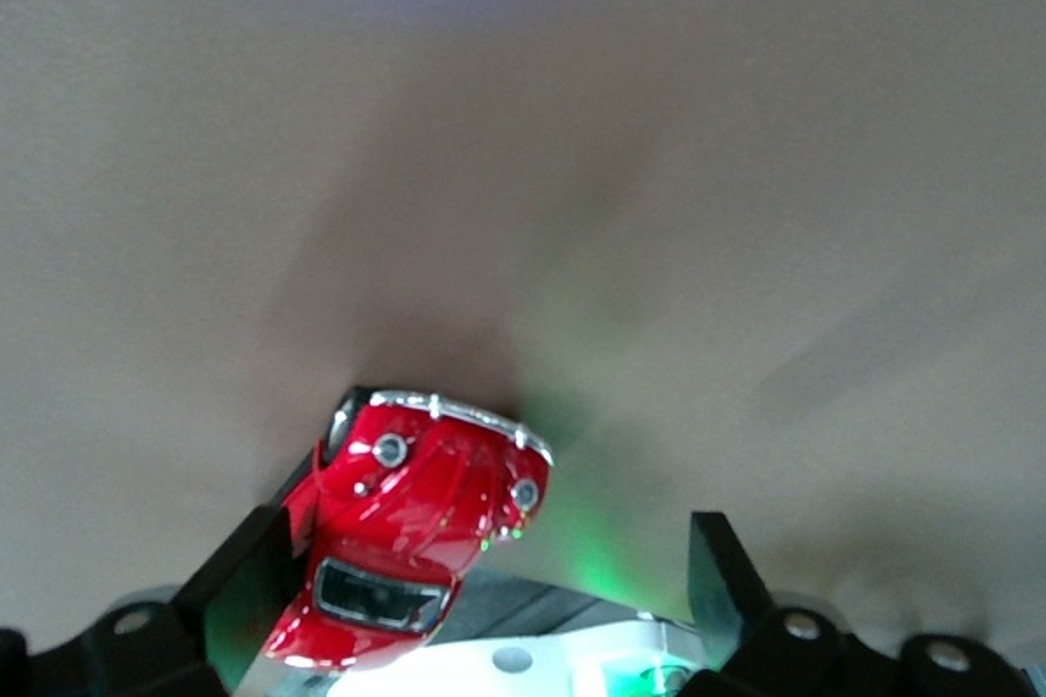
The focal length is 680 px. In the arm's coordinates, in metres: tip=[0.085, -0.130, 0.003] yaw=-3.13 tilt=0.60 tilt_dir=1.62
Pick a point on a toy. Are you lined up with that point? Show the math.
Toy: pixel (416, 529)
Going straight down, the gripper lands at: (496, 468)
Offset right in the image ≈ -0.015 m
Offset up in the image ≈ 0.023 m (measured in the arm's xy plane; from this camera angle, the point appears below the landing spot)
Image right, in the arm's axes = (cos(yaw), sin(yaw)) = (cos(-3.13), sin(-3.13)) = (-1.000, -0.012)
Image up, in the arm's axes = (-sin(yaw), cos(yaw)) = (0.012, -1.000)
Move = offset right · image right + offset up · image up = -0.015 · (-1.000, -0.012) + 0.023 · (0.012, -1.000) = (0.015, -0.023) m
Target = tip + move = (0.085, -0.130) + (0.015, -0.023) = (0.100, -0.153) m
Length of the move = √(0.015² + (-0.023)²) = 0.027 m
Lined up (within 0.02 m)? 0.027 ≥ 0.02, so no
